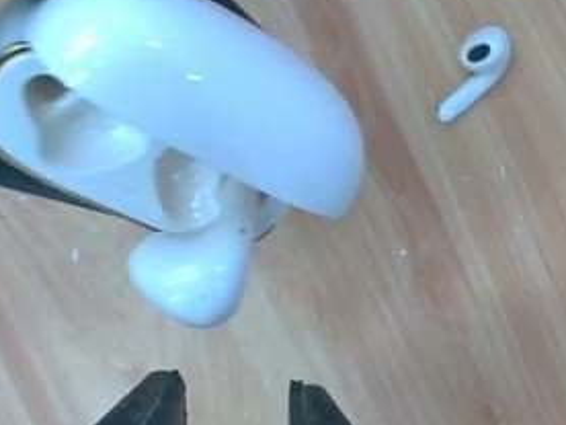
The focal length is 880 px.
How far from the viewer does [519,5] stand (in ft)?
0.925

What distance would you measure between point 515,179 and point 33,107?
193mm

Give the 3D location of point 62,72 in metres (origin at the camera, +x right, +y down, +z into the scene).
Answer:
(-0.027, -0.017, 0.110)

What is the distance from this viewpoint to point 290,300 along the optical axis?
28.8cm

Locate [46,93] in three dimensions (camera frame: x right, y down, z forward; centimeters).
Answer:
(-3.4, -1.7, 12.7)

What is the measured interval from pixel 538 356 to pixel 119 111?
0.216 m

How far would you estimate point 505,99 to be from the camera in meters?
0.284

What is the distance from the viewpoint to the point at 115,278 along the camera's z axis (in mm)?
287

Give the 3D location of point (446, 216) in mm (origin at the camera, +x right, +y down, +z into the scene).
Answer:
(53, 2, 287)

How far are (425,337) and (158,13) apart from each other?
0.658ft

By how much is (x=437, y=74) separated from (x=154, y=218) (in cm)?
16.6

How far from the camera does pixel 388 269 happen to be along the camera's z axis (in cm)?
28.8

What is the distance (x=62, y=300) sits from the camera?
0.945 feet

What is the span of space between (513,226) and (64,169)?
18.8 centimetres

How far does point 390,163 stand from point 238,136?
0.174 m

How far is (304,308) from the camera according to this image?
0.289 metres

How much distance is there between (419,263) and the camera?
288 mm

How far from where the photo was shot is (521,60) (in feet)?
0.930
